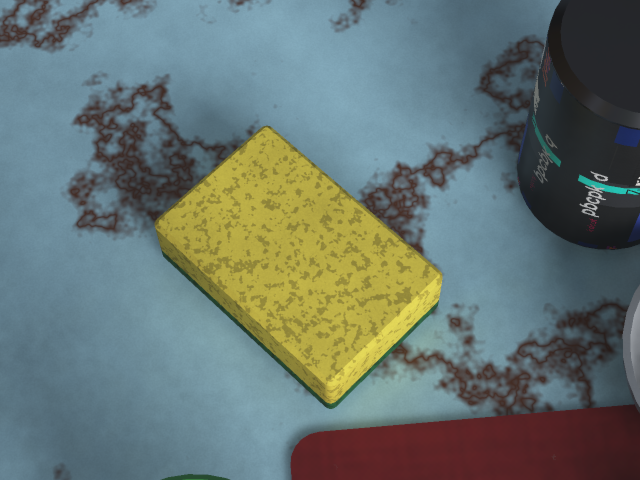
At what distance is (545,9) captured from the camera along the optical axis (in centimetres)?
65.0

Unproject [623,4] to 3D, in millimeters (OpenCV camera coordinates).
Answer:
(114, -89, 518)

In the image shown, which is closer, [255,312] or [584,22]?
[584,22]

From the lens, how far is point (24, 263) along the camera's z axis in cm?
59.7

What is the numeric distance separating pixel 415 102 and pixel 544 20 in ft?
0.250

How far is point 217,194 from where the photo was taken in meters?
0.575

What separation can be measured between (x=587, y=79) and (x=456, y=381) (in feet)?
0.463

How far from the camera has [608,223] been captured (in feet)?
1.866

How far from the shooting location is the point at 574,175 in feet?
1.792

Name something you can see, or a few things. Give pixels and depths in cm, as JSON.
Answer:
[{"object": "sponge", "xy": [299, 265], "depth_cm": 56.1}]

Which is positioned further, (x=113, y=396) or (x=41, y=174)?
(x=41, y=174)

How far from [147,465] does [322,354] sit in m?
0.085

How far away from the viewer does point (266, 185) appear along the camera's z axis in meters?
0.577

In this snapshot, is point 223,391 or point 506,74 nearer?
point 223,391

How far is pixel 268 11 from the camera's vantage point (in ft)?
2.139

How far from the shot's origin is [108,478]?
1.821ft

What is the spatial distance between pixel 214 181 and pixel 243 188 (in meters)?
0.013

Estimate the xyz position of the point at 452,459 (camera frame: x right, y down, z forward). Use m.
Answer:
(0.053, 0.088, 0.554)
